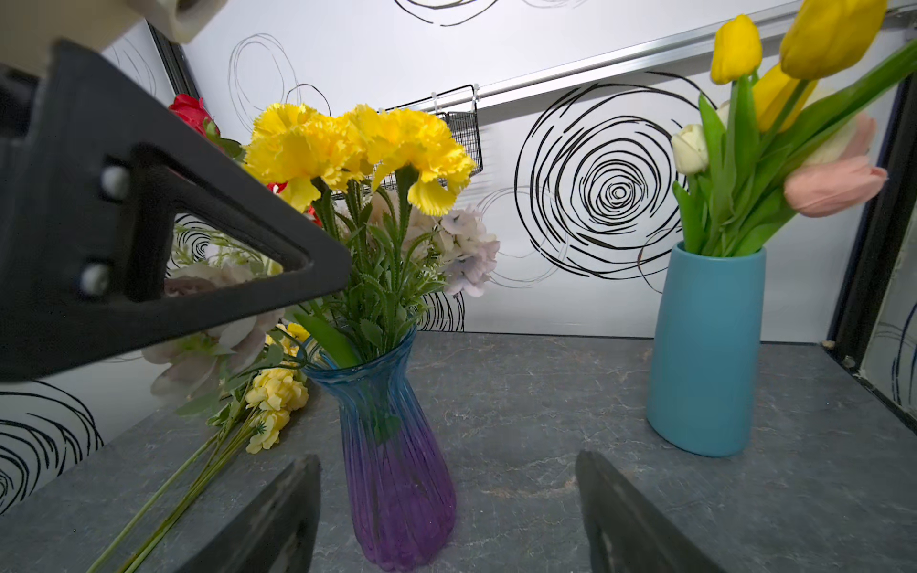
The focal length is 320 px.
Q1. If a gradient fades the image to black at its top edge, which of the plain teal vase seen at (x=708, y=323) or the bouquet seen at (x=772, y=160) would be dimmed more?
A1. the bouquet

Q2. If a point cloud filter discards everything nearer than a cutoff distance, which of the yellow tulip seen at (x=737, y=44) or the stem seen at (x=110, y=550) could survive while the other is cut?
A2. the stem

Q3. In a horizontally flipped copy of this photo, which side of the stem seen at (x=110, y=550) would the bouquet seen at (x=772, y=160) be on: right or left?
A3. left

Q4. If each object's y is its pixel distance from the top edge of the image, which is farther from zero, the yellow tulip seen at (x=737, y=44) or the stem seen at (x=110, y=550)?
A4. the stem

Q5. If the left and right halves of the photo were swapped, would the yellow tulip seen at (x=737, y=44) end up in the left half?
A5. yes

